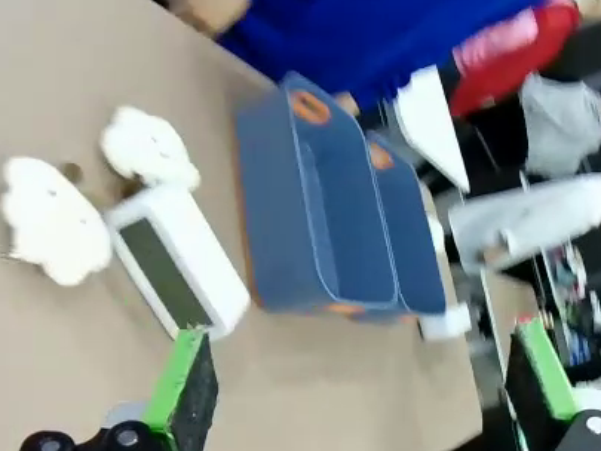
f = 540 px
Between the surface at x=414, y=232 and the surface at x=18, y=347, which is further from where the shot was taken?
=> That would be the surface at x=414, y=232.
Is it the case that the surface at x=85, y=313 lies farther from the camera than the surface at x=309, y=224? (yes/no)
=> No
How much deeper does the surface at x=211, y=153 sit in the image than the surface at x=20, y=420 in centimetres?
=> It's 27.9 centimeters deeper.
